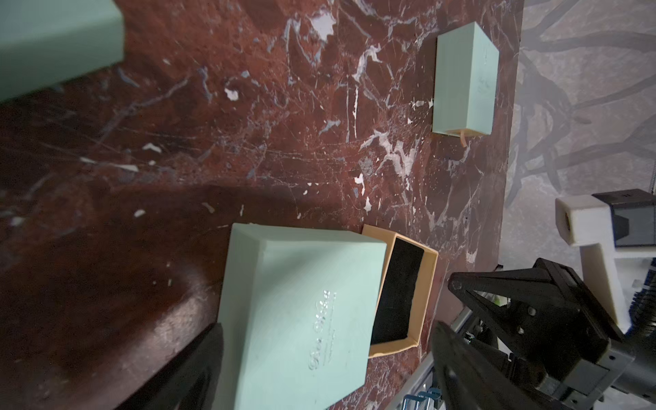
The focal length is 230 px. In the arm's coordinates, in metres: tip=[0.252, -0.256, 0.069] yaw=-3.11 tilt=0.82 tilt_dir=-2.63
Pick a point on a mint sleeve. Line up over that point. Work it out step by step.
Mint sleeve: pixel (302, 312)
Going straight down, the gripper lands at: (297, 312)
Error right in the image ≈ 0.002 m
Error up in the image ≈ -0.001 m
Image right, in the arm's axes = (cos(yaw), sin(yaw)) = (cos(-3.11), sin(-3.11)) = (-1.000, -0.032)
Image up, in the arm's axes = (-sin(yaw), cos(yaw)) = (0.032, -1.000)
Move = error right · image right + error up · image up = 0.002 · (-1.000, -0.032) + (-0.001) · (0.032, -1.000) = (-0.002, 0.001) m
Goal = tip + move = (0.252, -0.256) + (-0.002, 0.001) = (0.250, -0.255) m
Distance to move = √((-0.002)² + 0.001²) = 0.002 m
Lined up to begin with (within 0.02 m)? 0.002 < 0.02, so yes
